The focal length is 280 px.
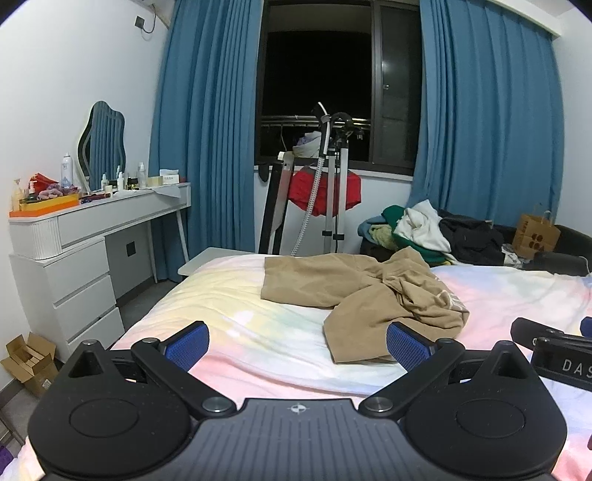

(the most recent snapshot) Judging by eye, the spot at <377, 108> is six feet from the camera.
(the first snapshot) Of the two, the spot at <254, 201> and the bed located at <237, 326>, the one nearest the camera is the bed located at <237, 326>.
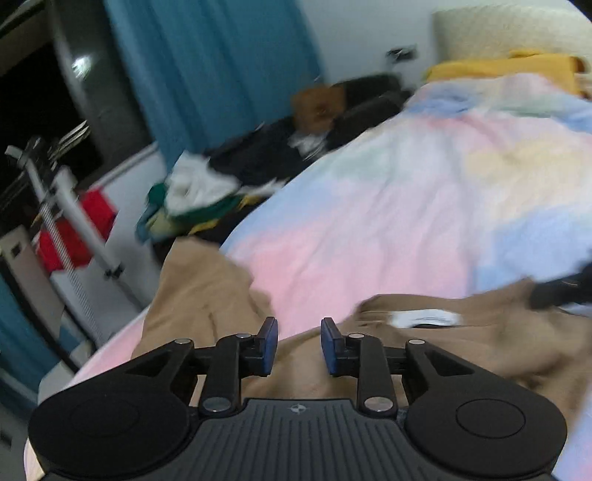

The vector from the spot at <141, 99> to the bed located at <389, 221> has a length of five feet.
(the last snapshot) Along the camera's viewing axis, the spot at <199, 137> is four feet out.
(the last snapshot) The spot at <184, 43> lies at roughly three feet from the camera.
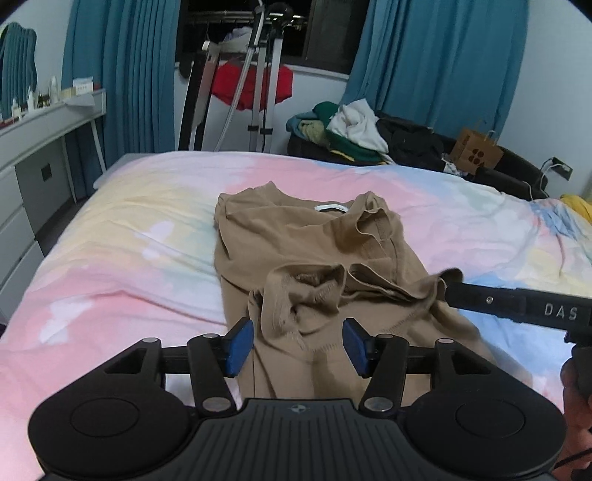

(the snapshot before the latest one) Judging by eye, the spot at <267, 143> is three feet from the camera.
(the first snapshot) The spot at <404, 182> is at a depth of six feet.
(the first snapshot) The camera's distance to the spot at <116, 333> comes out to four feet.
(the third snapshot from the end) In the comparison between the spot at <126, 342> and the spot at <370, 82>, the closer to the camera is the spot at <126, 342>.
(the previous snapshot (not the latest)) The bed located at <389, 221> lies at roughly one foot from the camera.
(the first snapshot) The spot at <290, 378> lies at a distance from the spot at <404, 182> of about six feet.
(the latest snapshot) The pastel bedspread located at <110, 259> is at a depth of one foot.
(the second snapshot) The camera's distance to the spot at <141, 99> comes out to three feet.
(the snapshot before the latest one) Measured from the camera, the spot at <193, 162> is three feet away.
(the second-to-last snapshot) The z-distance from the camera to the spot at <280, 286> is one foot.
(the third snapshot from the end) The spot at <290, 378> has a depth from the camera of one foot.
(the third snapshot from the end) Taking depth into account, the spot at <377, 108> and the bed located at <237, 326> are six feet apart.
